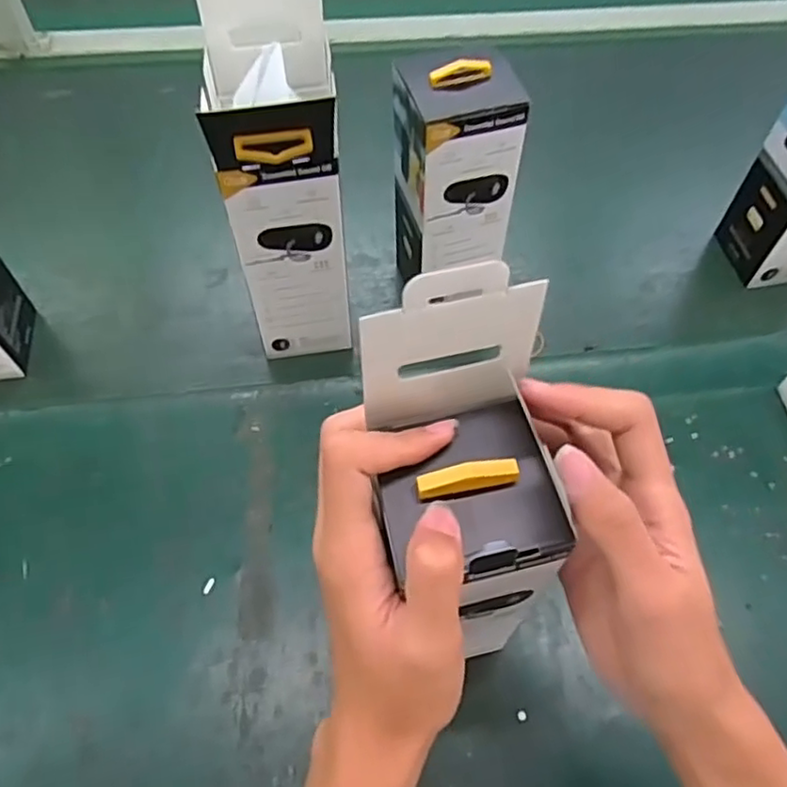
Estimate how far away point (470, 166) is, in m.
0.48
